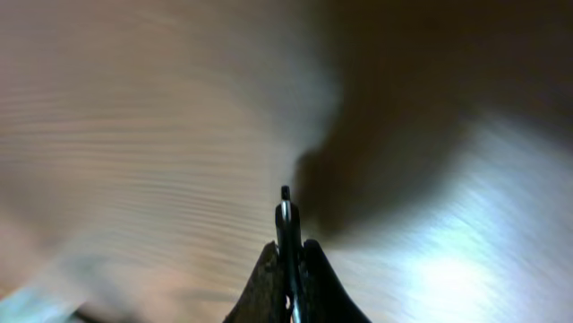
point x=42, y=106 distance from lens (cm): 12.6
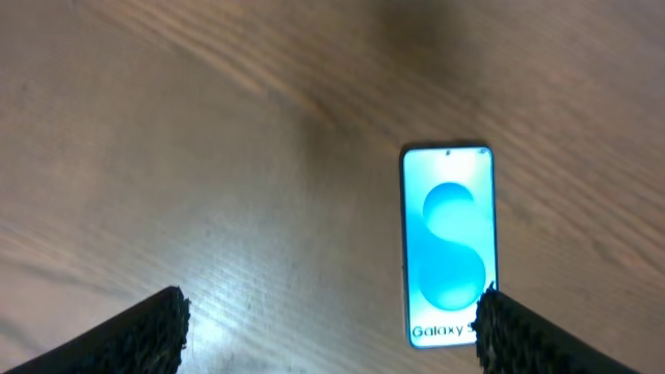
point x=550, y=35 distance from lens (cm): 28.1
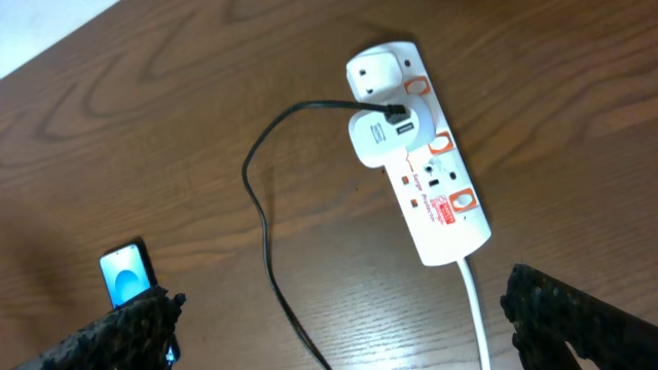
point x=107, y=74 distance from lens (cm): 43.0
